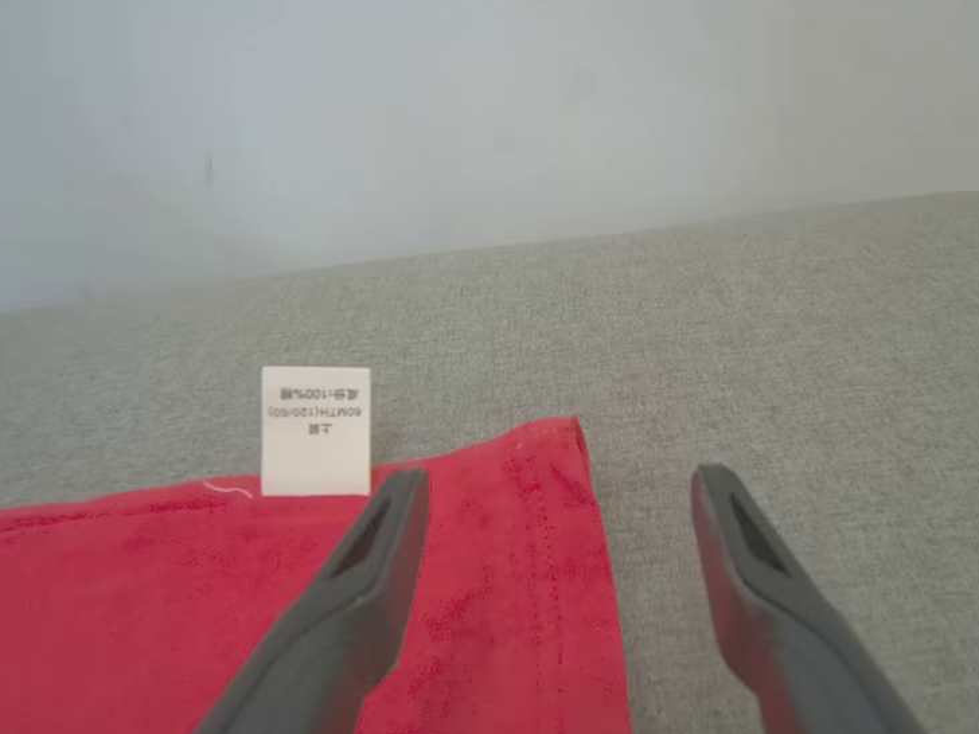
Question: How far is the care label from where the picture was taken?
Answer: 6.4 inches

Question: Could you tell me the width of the care label?
Answer: 1.0 inches

